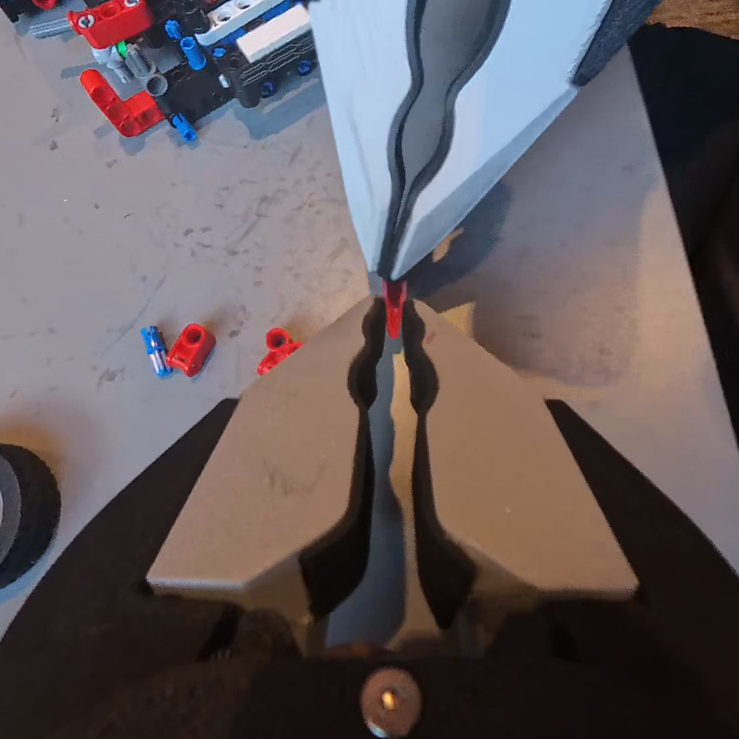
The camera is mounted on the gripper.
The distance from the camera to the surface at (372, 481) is 145 millimeters.
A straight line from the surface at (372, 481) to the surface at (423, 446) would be 61 millimeters long.
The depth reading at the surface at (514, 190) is 164 millimeters.
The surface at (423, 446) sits 87 millimeters from the camera.
